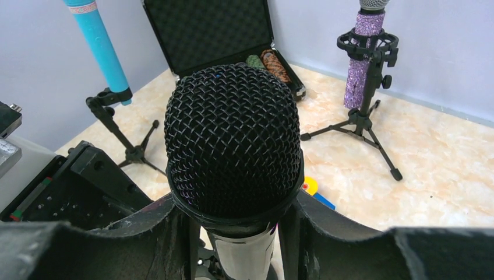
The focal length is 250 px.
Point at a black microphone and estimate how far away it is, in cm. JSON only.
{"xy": [235, 166], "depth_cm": 7.5}
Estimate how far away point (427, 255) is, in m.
0.032
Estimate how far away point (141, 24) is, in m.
0.740
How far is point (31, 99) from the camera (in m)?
0.615
